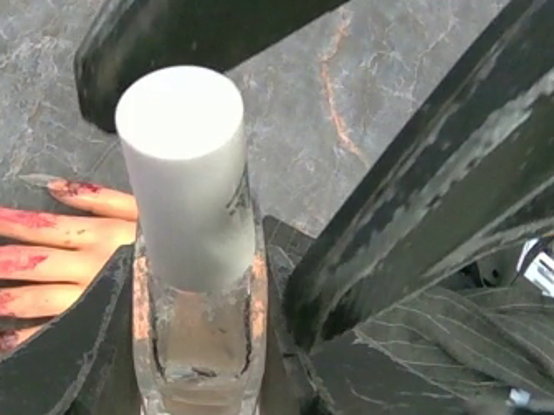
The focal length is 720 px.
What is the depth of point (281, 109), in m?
0.502
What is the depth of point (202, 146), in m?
0.082
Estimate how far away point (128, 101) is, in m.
0.086
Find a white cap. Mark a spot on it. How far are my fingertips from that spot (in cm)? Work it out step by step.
Where the fingertips would meet: at (202, 261), depth ≈ 14.9 cm
White cap: at (182, 104), depth ≈ 8.6 cm
Ahead = object depth − fingertip depth = 8.6 − 14.9 = -6.3 cm
Right of the fingertips ≈ -0.1 cm
Down from the fingertips ≈ -2.7 cm
Total distance = √(ahead² + right² + down²) = √((-6.3)² + (-0.1)² + (-2.7)²) = 6.9 cm
